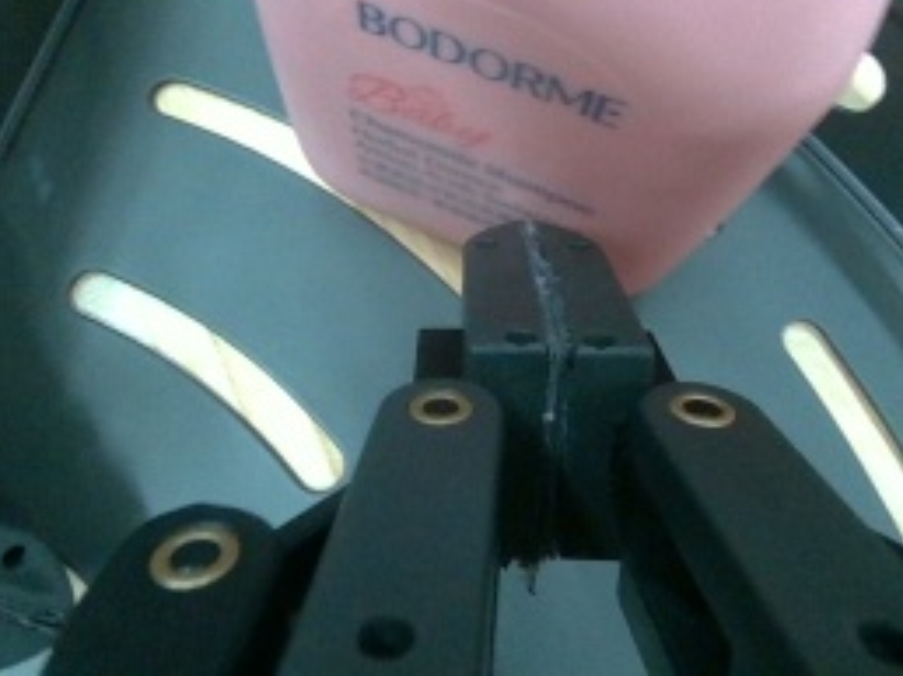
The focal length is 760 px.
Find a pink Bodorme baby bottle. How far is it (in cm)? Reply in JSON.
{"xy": [572, 12], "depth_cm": 7.5}
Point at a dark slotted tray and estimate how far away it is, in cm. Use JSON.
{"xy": [68, 187], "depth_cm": 13.4}
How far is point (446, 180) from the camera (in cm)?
9.7
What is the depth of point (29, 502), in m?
0.114
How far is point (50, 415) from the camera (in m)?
0.119
